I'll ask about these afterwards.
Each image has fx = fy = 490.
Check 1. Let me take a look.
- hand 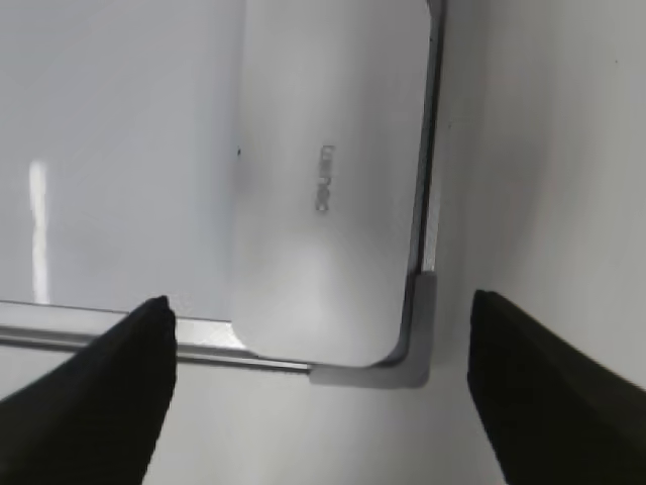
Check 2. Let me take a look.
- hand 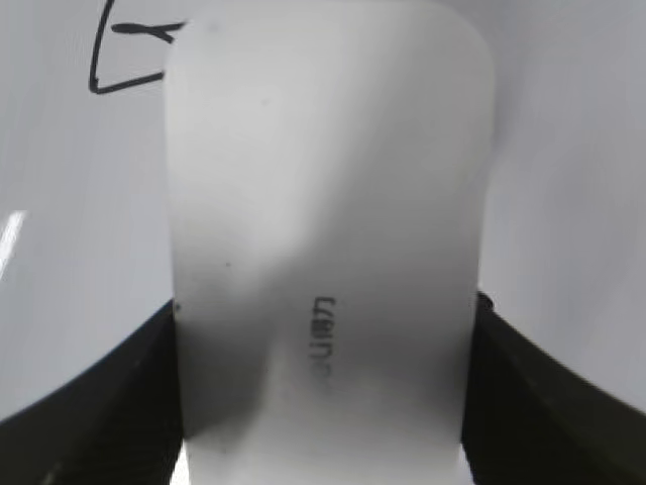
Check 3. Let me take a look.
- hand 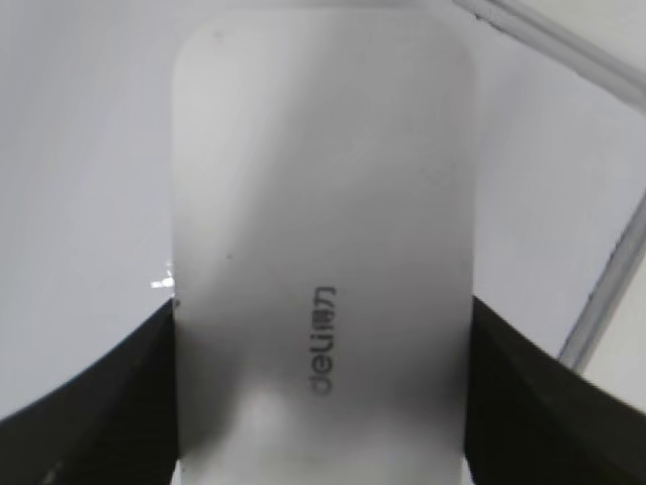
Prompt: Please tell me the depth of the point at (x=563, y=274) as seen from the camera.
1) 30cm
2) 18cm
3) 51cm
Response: 1) 30cm

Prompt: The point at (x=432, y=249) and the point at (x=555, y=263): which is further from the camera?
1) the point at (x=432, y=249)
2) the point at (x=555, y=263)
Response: 2) the point at (x=555, y=263)

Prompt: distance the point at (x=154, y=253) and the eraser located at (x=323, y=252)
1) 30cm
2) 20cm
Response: 2) 20cm

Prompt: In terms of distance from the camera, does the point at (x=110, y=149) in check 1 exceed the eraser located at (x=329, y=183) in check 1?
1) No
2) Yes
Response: 2) Yes

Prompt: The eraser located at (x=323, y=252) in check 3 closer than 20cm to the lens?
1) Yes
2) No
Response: 1) Yes

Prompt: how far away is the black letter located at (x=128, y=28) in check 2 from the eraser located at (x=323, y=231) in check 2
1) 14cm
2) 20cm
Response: 2) 20cm

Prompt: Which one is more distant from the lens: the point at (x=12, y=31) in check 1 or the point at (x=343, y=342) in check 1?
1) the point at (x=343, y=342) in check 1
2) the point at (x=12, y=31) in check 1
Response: 2) the point at (x=12, y=31) in check 1

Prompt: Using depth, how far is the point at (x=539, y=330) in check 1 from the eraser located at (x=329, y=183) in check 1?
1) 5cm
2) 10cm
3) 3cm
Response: 2) 10cm

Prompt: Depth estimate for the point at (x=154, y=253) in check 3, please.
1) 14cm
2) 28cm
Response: 2) 28cm

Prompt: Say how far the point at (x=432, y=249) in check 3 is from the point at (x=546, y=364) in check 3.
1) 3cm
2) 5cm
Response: 1) 3cm

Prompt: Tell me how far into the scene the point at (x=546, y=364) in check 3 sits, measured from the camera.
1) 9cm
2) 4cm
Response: 1) 9cm

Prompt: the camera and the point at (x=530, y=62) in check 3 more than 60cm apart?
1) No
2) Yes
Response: 1) No

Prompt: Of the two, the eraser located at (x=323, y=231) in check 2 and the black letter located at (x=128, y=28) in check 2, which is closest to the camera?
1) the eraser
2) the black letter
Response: 1) the eraser

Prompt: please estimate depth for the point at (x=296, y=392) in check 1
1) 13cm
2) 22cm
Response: 2) 22cm

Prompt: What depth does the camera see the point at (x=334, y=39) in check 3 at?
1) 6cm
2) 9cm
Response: 2) 9cm

